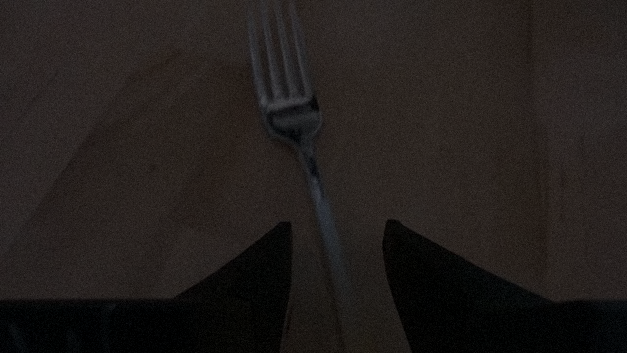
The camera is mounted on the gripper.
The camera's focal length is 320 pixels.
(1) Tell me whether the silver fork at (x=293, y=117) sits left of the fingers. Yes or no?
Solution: yes
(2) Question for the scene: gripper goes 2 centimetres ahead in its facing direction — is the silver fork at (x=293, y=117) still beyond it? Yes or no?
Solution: yes
